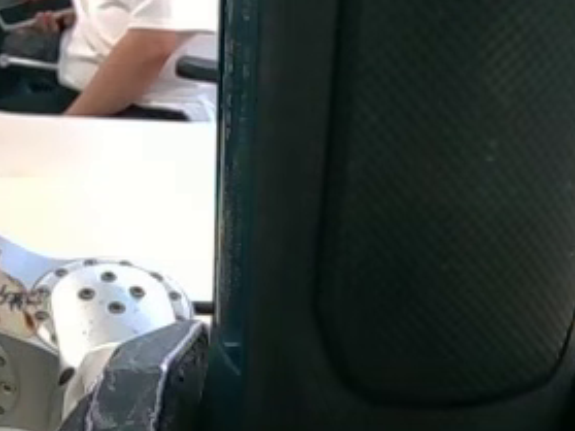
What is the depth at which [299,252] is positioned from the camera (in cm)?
6.4

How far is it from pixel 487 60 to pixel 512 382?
0.089 feet

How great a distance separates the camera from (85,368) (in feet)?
0.804

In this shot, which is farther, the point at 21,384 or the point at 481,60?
the point at 21,384

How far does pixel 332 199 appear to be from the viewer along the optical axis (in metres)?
0.061

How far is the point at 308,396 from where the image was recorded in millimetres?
68

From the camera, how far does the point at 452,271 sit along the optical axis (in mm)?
63

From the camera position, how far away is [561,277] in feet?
0.218

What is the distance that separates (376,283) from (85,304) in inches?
8.63

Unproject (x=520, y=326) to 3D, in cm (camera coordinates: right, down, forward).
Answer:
(1.9, 0.9, 6.6)

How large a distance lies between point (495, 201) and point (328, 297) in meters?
0.015

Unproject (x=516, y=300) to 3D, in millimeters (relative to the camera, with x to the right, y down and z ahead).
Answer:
(18, 7, 65)

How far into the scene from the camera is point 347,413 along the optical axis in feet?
0.220

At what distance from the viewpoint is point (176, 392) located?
74 mm

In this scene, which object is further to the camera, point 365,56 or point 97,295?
point 97,295

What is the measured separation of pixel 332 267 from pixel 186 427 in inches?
0.95

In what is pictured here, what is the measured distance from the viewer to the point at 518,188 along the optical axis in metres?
0.062

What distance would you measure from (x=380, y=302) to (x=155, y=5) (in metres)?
1.336

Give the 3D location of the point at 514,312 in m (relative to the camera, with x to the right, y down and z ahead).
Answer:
(0.018, 0.008, 0.065)

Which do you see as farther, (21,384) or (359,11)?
(21,384)

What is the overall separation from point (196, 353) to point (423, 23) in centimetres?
4.0
